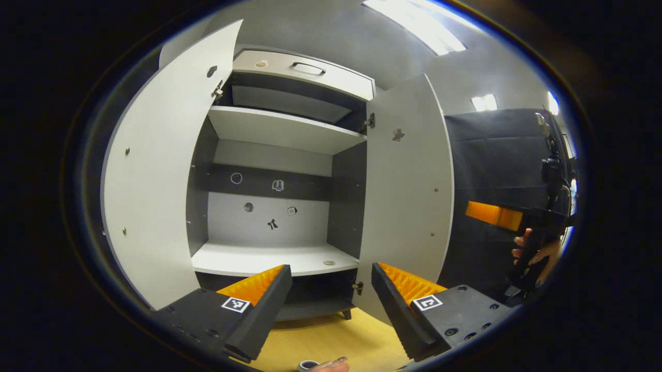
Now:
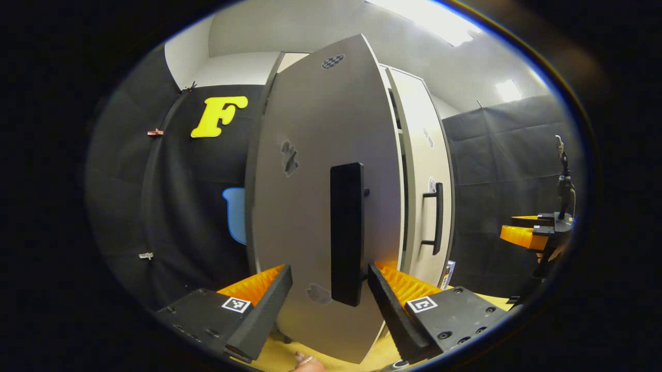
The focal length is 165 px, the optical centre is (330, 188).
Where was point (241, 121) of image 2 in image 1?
hidden
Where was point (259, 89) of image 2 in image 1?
hidden
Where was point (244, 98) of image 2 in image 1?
hidden
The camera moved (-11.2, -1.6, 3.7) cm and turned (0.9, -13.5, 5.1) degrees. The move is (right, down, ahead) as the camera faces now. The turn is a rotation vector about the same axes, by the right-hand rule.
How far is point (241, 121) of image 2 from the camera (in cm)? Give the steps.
Same point in image 1: hidden, so can't triangulate
Depth by eye ~ 72.2 cm
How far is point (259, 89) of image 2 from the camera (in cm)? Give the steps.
Same point in image 1: hidden, so can't triangulate
Depth by eye ~ 76.7 cm
